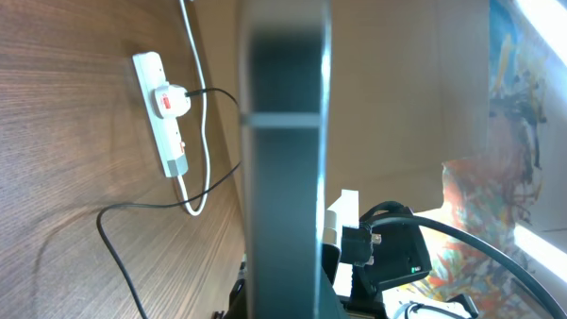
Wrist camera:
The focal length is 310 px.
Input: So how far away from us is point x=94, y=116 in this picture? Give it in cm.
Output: 36.4
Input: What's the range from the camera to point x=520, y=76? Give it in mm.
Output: 2229
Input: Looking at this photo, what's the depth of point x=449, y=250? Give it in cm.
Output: 246.7
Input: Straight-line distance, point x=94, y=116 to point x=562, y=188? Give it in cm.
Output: 317.7
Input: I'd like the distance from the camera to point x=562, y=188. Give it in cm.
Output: 236.2
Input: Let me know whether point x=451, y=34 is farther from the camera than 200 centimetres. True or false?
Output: false
